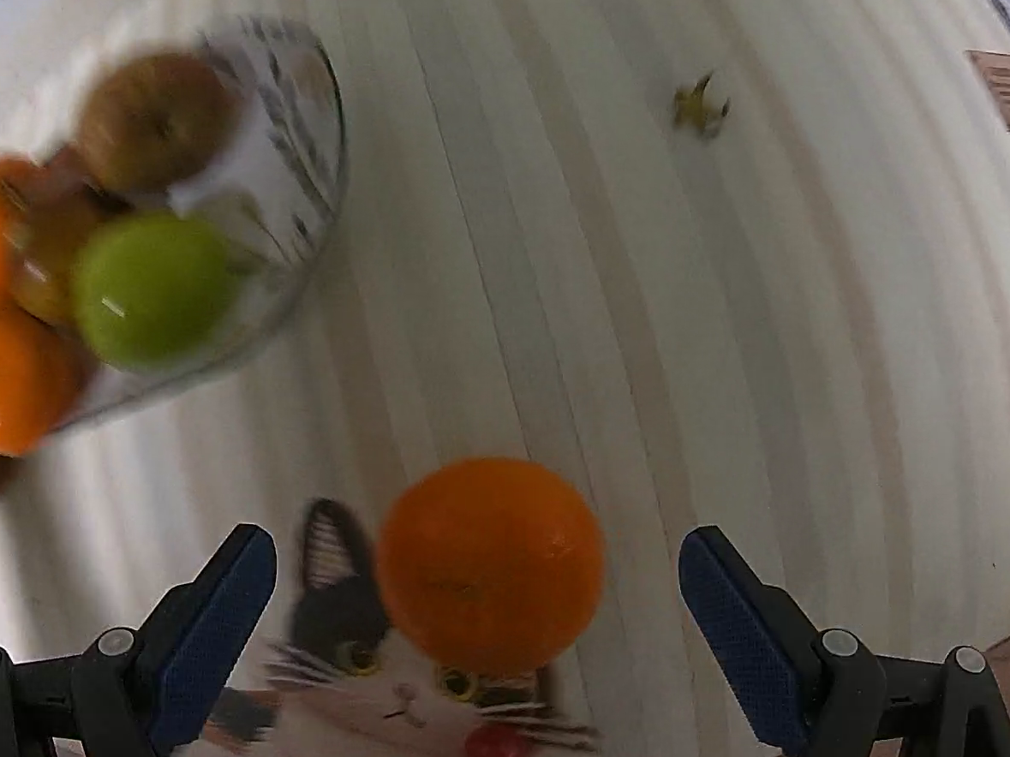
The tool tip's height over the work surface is 4.6 cm.
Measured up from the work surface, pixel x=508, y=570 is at 4.8 cm.
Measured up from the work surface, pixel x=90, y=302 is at 5.7 cm.
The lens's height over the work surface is 17.4 cm.
